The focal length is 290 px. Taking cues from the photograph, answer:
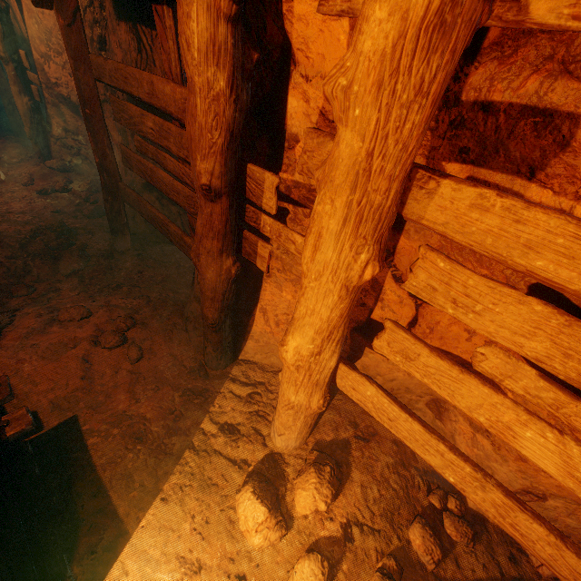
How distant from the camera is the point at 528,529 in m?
1.49

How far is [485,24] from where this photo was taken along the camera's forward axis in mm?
959

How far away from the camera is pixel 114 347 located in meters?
3.04

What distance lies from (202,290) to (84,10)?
4.07 m

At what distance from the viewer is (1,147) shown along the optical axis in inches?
262

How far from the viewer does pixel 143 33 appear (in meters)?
2.92

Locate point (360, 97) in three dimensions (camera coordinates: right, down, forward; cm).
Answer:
(23, -64, 96)

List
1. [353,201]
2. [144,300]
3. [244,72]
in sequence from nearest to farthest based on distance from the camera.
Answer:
[353,201] → [244,72] → [144,300]

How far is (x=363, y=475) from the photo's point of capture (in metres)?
2.38

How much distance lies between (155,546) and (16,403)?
1717 mm

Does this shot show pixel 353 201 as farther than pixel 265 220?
No

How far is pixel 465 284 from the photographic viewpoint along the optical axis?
50.9 inches

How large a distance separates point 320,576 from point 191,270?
11.9 feet

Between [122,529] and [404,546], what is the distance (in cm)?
203

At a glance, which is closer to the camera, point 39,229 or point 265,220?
point 265,220

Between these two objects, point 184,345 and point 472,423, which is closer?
point 472,423

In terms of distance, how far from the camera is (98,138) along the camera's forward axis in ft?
11.4

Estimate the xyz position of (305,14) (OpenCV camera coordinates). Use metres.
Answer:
(0.08, -1.46, 1.53)

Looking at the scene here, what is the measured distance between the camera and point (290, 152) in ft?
6.97

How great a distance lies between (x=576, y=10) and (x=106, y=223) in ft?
19.1

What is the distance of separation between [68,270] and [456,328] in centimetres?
452

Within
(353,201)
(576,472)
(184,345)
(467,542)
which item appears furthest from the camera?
(184,345)

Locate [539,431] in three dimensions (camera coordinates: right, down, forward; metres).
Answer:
(1.11, 0.63, 1.30)
